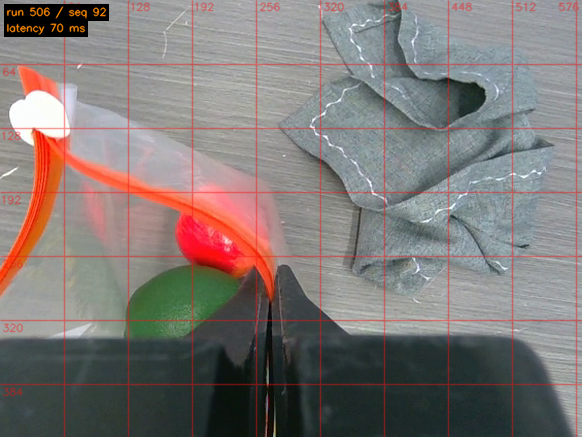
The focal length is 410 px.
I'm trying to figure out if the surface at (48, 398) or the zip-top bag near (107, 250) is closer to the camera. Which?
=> The surface at (48, 398)
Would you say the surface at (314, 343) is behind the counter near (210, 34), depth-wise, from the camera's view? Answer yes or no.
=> No
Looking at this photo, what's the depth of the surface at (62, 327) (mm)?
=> 338 millimetres
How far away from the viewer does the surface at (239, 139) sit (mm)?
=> 386 millimetres
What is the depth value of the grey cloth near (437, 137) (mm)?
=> 372 millimetres
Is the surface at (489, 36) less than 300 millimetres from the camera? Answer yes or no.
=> No
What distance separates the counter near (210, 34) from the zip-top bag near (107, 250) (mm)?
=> 233 millimetres
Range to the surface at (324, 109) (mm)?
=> 398 millimetres
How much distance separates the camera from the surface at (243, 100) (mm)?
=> 393 millimetres
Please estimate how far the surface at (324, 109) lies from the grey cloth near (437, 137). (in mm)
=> 108 millimetres
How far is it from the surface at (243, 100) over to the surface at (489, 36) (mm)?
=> 271 millimetres
